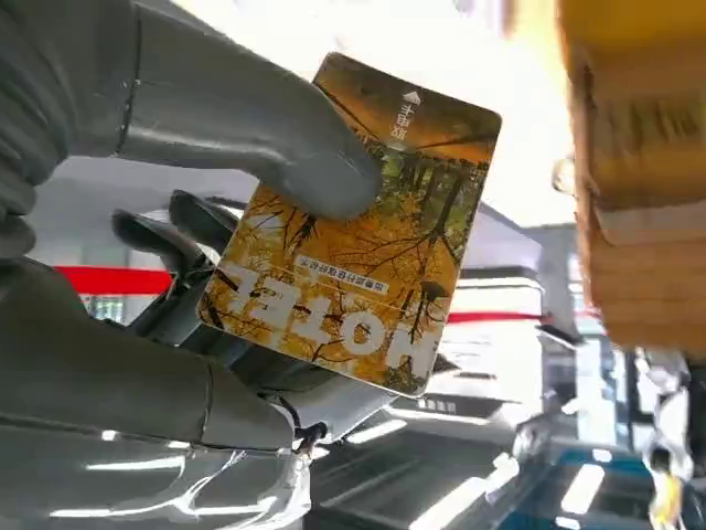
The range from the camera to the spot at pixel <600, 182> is 12.7 cm.
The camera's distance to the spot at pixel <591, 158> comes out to 13.1 cm.
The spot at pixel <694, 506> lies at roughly 174.1 cm from the camera.
